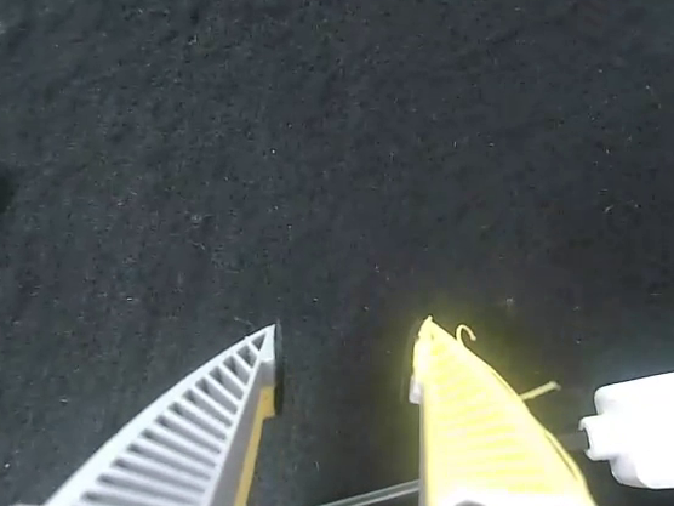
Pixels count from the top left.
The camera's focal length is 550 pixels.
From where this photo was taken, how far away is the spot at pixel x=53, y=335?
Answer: About 17.0 cm
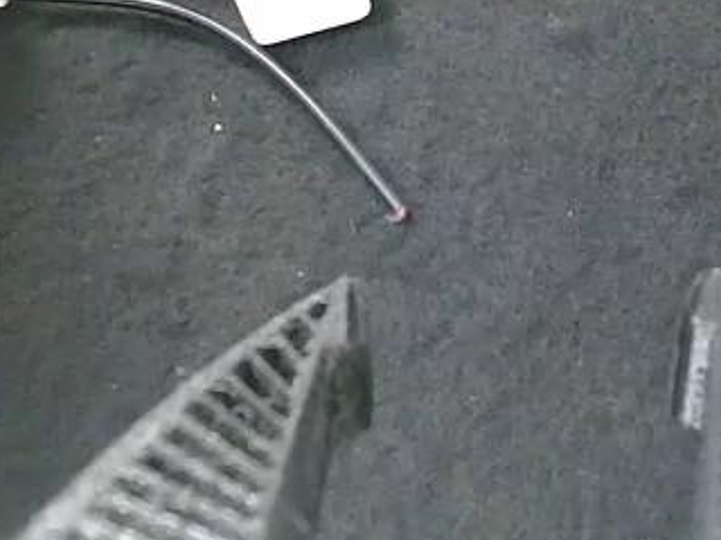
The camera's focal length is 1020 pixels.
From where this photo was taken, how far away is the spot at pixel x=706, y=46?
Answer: About 22.0 cm
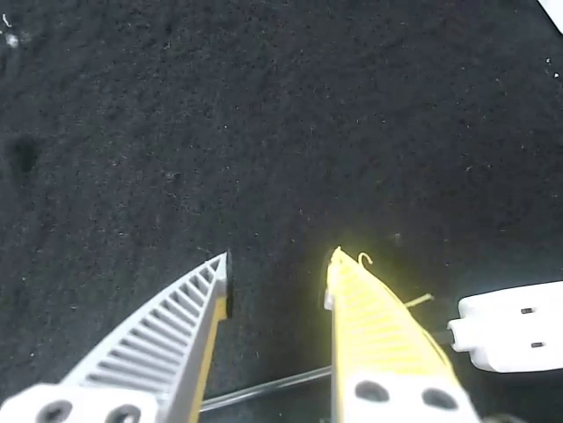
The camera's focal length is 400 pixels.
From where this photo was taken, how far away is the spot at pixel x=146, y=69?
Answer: About 20.1 cm
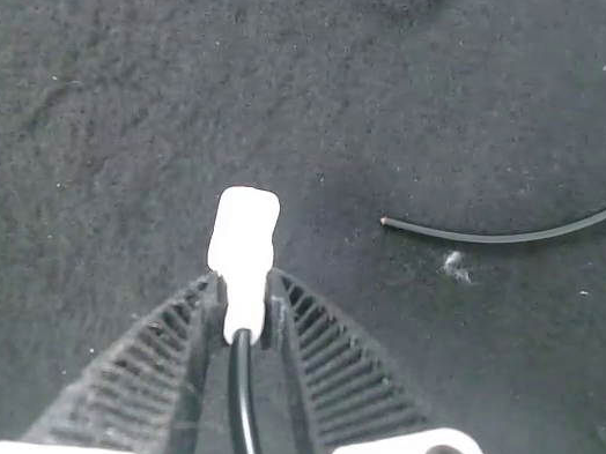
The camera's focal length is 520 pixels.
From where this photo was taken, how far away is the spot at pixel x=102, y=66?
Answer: About 18.1 cm
